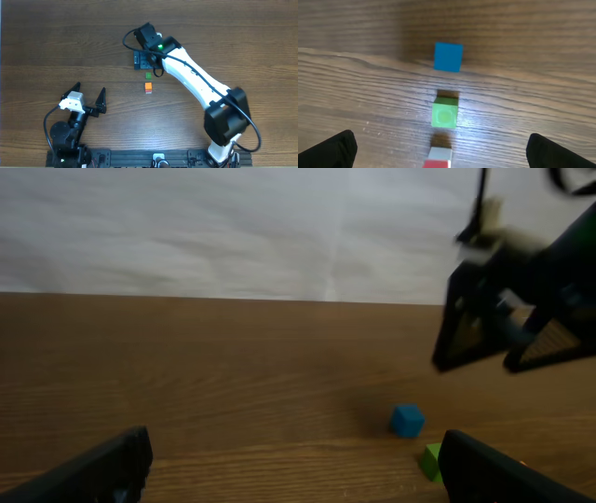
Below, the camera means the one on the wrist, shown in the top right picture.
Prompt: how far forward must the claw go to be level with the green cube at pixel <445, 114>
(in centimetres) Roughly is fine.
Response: 8 cm

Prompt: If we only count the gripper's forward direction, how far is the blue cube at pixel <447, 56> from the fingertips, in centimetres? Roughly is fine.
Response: 10 cm

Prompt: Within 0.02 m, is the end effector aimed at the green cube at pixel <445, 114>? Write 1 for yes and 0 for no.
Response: 0

